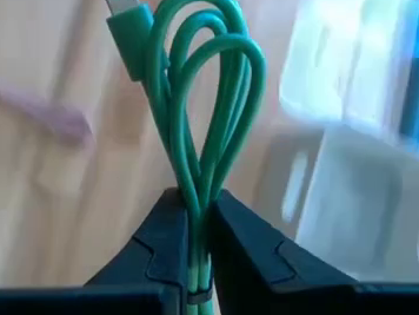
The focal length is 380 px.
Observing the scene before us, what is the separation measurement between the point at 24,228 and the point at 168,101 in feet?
0.88

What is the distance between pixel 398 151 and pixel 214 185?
350 millimetres

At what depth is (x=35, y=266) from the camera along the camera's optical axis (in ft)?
1.02

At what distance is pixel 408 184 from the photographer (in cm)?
46.3

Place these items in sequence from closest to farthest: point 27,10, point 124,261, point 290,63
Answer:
point 124,261
point 27,10
point 290,63

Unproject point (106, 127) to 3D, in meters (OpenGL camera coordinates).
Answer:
(-0.093, 0.027, -0.333)

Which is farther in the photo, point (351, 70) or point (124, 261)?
point (351, 70)

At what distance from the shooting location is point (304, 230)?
434 millimetres

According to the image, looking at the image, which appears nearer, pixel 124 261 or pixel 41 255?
pixel 124 261

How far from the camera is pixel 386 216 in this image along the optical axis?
48.2 cm

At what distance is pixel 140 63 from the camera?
9.1cm

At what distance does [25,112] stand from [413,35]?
0.47 metres

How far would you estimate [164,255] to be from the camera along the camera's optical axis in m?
0.07

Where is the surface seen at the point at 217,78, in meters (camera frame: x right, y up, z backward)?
(0.007, 0.079, -0.382)

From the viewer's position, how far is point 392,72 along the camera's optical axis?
1.611ft

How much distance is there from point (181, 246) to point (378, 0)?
504mm

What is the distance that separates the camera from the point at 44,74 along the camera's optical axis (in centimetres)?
30.5
